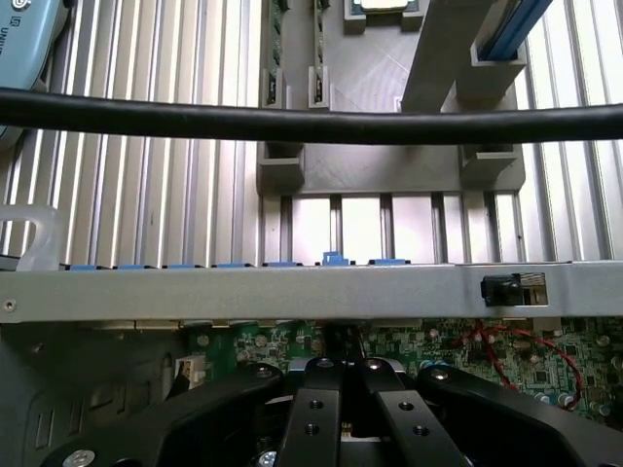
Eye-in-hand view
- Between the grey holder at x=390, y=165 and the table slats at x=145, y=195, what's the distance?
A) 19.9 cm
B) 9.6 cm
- A
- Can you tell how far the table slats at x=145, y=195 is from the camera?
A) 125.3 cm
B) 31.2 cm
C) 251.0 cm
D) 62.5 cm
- B
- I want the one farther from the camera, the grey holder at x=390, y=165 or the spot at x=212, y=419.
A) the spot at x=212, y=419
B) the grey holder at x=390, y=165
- B
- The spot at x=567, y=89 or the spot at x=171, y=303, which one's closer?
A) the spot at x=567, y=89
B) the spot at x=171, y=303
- B
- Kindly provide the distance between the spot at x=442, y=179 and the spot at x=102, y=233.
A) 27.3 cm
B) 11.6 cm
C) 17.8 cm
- A
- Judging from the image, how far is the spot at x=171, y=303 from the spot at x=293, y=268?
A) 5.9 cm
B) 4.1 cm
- B
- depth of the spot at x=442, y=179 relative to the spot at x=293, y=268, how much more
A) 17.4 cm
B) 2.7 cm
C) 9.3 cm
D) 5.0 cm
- A
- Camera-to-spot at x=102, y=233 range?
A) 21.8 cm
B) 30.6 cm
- B
